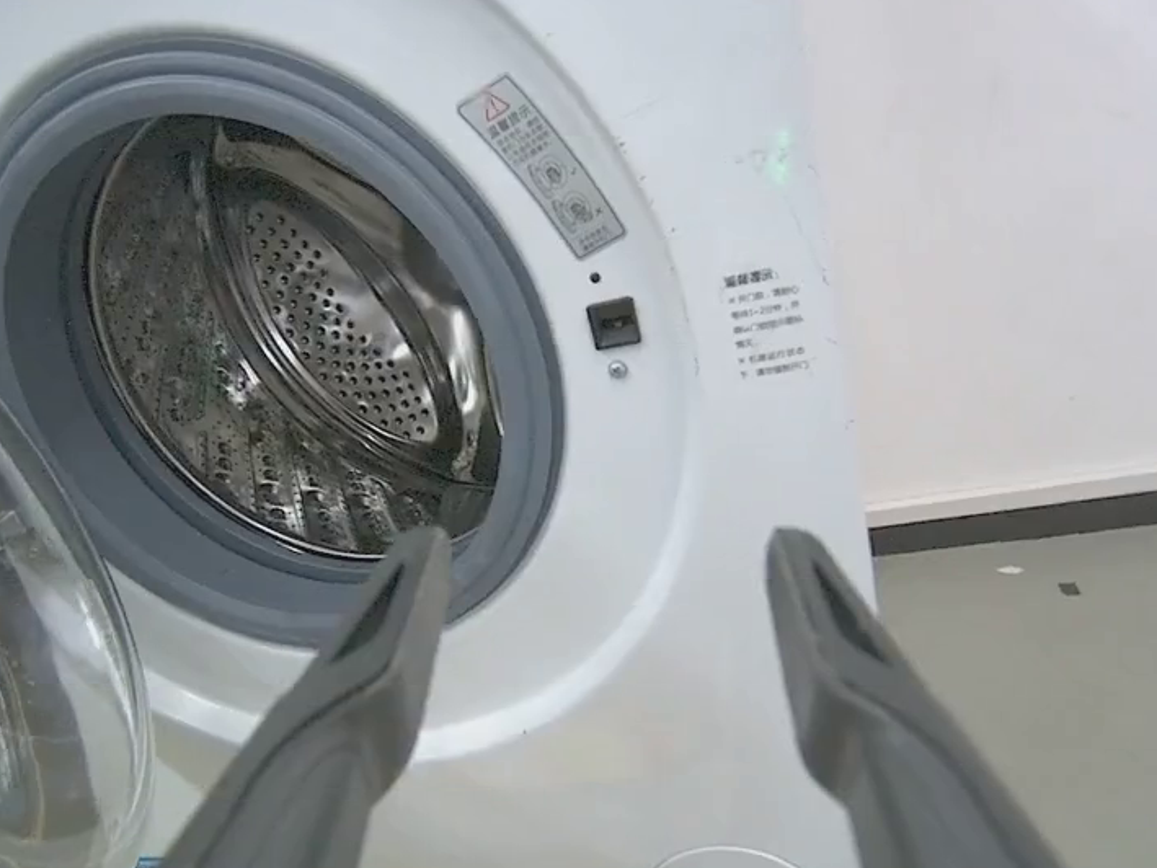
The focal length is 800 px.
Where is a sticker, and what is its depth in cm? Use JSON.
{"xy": [498, 108], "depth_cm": 32.9}
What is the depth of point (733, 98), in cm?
29.4
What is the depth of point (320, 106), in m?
0.341
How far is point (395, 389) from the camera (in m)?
0.806
